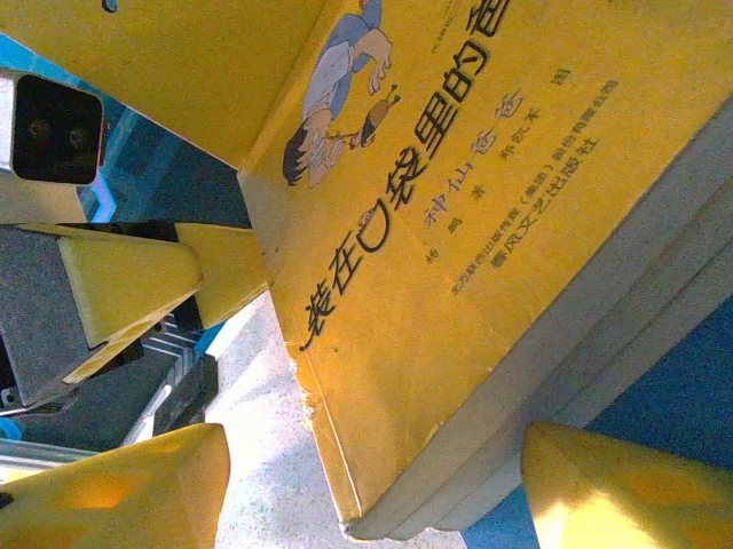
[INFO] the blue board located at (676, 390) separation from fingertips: 6 cm.
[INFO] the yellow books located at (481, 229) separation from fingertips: 5 cm.
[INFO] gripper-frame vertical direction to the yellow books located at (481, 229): Up.
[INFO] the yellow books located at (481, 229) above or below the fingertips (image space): Above.
